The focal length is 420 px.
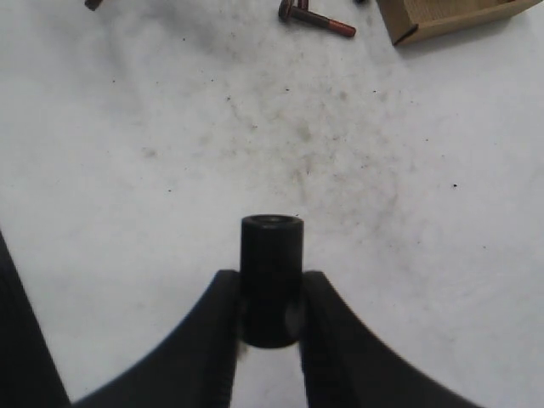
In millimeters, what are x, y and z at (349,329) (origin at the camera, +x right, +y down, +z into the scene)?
(16, 29, 86)

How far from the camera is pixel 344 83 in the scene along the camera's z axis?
38.8cm

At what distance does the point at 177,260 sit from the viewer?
337 millimetres

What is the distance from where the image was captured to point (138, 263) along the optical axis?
330 mm

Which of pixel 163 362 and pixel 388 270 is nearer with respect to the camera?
pixel 163 362

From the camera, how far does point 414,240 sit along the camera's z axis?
15.04 inches

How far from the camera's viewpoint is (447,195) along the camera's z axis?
395 millimetres

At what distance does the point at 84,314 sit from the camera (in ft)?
1.041

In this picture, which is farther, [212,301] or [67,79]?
[67,79]

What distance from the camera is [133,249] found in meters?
0.331

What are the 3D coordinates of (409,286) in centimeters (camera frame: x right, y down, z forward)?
(12.2, 9.0, 37.5)

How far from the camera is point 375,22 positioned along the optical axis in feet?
1.323

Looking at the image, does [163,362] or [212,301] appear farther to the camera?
[212,301]

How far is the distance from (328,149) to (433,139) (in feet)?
0.350

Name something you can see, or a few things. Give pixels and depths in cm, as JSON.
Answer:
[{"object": "black sleeve", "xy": [272, 242], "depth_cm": 11.2}, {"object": "bolt", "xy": [317, 17], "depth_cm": 38.0}]

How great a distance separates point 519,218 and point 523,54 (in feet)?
0.557

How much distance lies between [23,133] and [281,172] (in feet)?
0.677

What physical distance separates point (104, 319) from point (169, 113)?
0.170 metres
